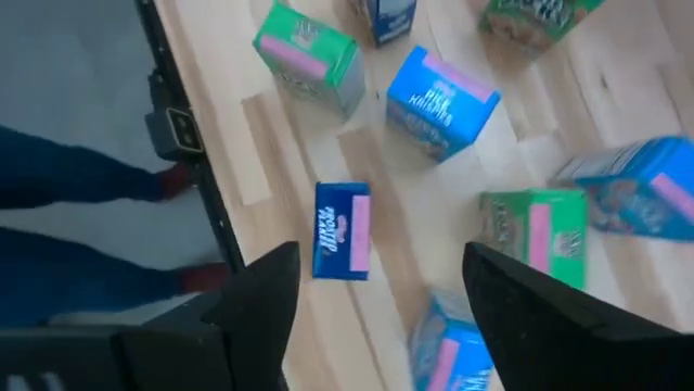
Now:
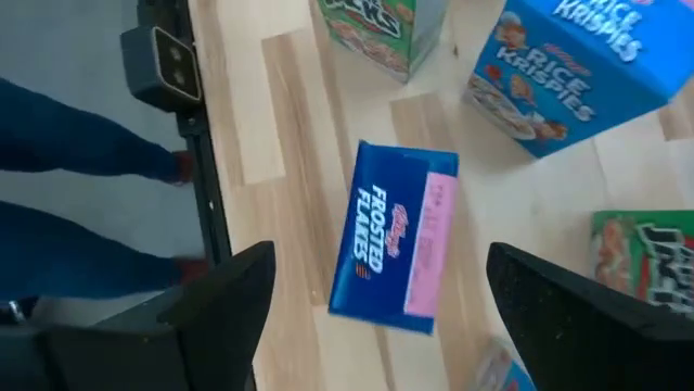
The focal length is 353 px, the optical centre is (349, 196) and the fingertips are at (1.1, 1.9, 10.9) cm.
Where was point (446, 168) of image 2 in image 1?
[363, 192]
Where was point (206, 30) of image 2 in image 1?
[198, 97]
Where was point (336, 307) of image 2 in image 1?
[317, 274]
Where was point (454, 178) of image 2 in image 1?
[369, 196]
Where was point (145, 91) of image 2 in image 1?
[168, 153]
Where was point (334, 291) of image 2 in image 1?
[314, 265]
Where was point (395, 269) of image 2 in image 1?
[343, 249]
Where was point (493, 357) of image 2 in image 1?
[429, 299]
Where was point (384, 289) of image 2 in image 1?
[339, 259]
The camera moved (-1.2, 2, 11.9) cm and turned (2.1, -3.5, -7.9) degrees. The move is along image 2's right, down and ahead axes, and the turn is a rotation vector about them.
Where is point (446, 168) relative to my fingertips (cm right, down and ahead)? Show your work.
Same point in image 1: (363, 192)
Lens distortion: small
Without the rotation = (363, 192) rotated by (-2.1, 3.5, 7.9) degrees = (384, 208)
Disparity in x = 384 - 446 = -62 px
Pixels from centre = 384 - 349 = 35 px
Depth = (focal length * move right - pixels from centre * move ahead) / disparity = (353 * (-1.2) - 35 * 11.9) / (-62) = (-423.6 - 416.5) / (-62) = -840.1 / (-62) = 13.6 cm
Right of the camera = (x - centre x) * depth / focal length = (446 - 349) * 13.6 / 353 = 3.7 cm
Down from the camera = (y - centre y) * depth / focal length = (168 - 196) * 13.6 / 353 = -1.1 cm
From the fingertips = (right, down, depth) - fingertips = (3.7, -1.1, 13.6) - (1.1, 1.9, 10.9) = (2.6, -3.0, 2.7) cm
Between the fingers? no
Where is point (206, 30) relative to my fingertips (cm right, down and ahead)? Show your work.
Same point in image 1: (198, 97)
Lens distortion: small
Without the rotation = (198, 97) rotated by (-2.1, 3.5, 7.9) degrees = (238, 95)
Disparity in y = 95 - 30 = 65 px
Pixels from centre = 95 - 196 = -101 px
Depth = (focal length * move down - pixels from centre * move ahead) / disparity = (353 * 2 - (-101) * 11.9) / 65 = (706 - (-1201.9)) / 65 = 1907.9 / 65 = 29.4 cm
Right of the camera ~ -12.0 cm
Down from the camera ~ -14.0 cm
From the fingertips = (right, down, depth) - fingertips = (-12.0, -14.0, 29.4) - (1.1, 1.9, 10.9) = (-13.1, -15.9, 18.5) cm
Between the fingers? no
